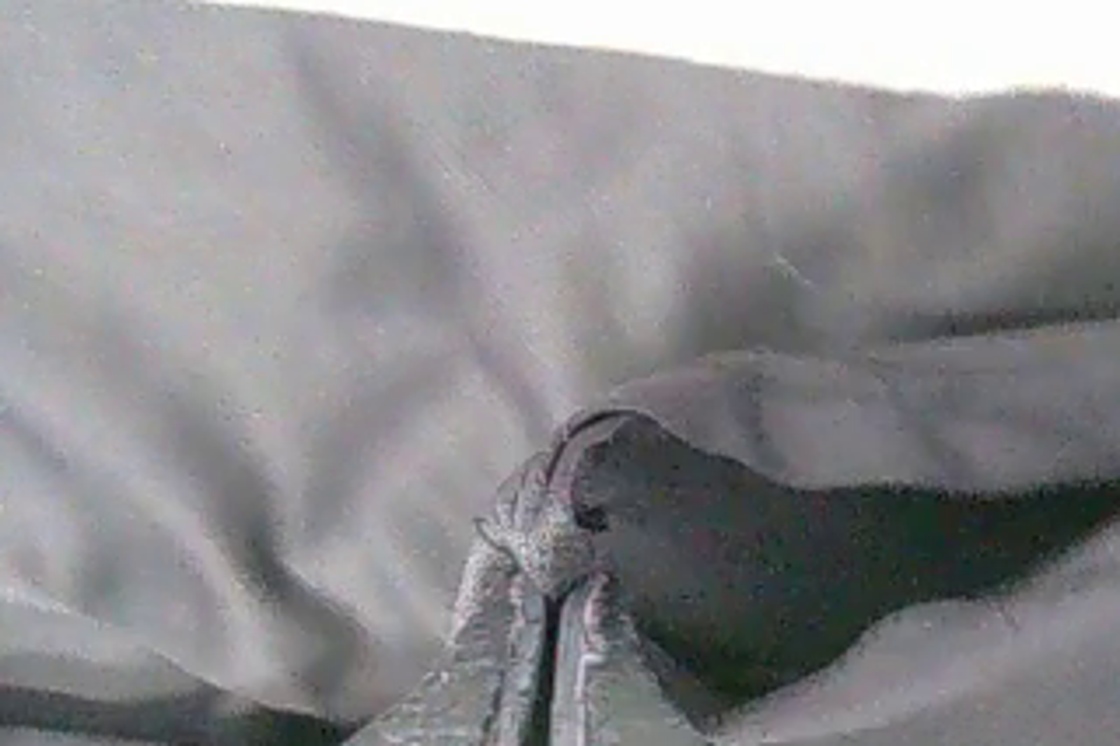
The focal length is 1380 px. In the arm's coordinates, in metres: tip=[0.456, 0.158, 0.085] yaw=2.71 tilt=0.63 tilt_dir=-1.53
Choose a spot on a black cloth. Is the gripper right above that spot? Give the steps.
Black cloth: pixel (1, 397)
Going straight down, the gripper lands at: (687, 449)
Offset right in the image ≈ -0.135 m
Offset up in the image ≈ -0.010 m, ignoring height (the point only appears above the landing spot because of the viewpoint)
Image right, in the arm's axes = (cos(yaw), sin(yaw)) = (cos(2.71), sin(2.71)) = (-0.908, 0.418)
Image up, in the arm's axes = (-sin(yaw), cos(yaw)) = (-0.418, -0.908)
Move = offset right × image right + offset up × image up = -0.135 × (-0.908, 0.418) + (-0.010) × (-0.418, -0.908) = (0.127, -0.047) m
New position = tip + move = (0.456, 0.158) + (0.127, -0.047) = (0.583, 0.111) m
Distance to move = √(0.127² + (-0.047)²) = 0.135 m
Lined up (within 0.02 m)? 0.135 ≥ 0.02, so no
